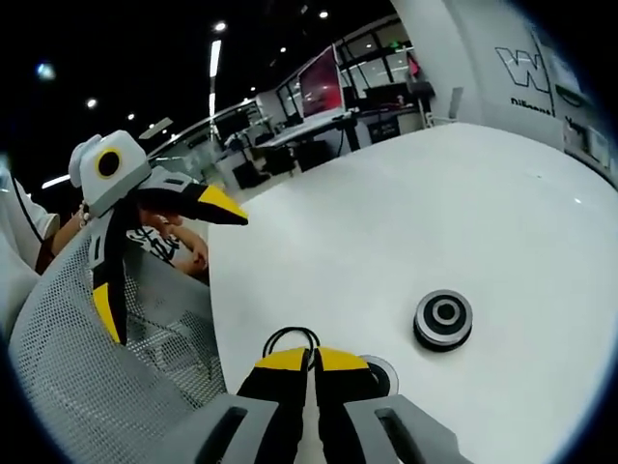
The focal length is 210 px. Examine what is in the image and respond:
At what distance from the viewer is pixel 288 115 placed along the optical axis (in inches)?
185.91

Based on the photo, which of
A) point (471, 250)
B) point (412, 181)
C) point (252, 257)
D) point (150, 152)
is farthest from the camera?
point (150, 152)

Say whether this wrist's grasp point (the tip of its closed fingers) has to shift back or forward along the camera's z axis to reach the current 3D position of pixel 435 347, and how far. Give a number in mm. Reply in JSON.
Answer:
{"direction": "back", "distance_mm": 23}

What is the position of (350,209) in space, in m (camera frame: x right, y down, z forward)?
(0.055, -0.053, 0.284)

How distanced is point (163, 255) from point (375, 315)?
0.675m

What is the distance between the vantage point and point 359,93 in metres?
3.115

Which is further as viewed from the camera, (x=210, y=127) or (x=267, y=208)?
(x=210, y=127)

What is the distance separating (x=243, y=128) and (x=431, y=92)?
118.46 inches

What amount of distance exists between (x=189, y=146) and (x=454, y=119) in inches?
221.14

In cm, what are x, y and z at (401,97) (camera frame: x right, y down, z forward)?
(110.3, -183.3, 183.5)

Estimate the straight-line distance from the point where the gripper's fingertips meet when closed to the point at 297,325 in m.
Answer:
0.040

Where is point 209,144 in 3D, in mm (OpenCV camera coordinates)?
(-2633, -2612, 4299)

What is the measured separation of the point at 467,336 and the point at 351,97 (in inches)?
114.82

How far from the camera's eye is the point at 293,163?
135.09 inches

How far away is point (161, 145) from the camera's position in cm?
390.6

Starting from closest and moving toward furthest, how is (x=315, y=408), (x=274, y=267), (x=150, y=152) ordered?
(x=315, y=408)
(x=274, y=267)
(x=150, y=152)

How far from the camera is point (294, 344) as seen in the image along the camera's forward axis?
0.485 ft

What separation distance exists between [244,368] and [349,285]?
0.117m

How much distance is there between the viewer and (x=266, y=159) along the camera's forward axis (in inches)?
138.56

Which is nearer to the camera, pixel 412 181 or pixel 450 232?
pixel 450 232

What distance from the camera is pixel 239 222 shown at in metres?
0.158

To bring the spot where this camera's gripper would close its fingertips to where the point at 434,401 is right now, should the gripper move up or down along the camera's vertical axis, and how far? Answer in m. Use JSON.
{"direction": "down", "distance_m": 0.032}

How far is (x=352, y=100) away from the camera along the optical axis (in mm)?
2114

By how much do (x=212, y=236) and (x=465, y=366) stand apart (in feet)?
1.402

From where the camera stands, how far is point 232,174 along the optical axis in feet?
11.229

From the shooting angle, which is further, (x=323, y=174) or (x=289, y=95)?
(x=289, y=95)

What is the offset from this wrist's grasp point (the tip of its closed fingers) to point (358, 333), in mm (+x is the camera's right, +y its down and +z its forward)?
(31, 3, 14)
